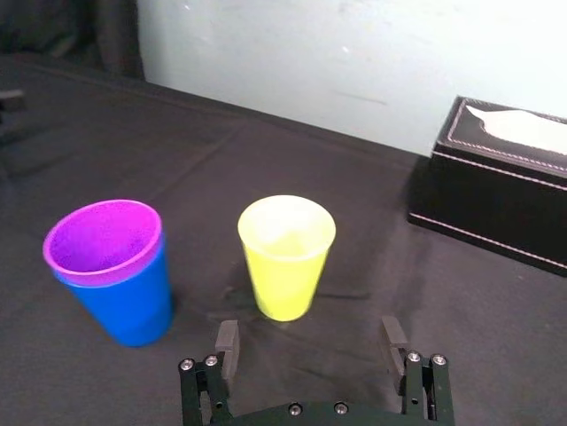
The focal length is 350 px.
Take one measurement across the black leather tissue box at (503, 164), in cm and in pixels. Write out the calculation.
Actual span ≈ 13.9 cm
Edges: (485, 248), (516, 109)
Span in the image = √((516 - 485)² + (248 - 109)²) = 142 px
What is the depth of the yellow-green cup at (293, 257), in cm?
26.8
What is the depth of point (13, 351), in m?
0.246
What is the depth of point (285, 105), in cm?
84.2
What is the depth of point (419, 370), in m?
0.147
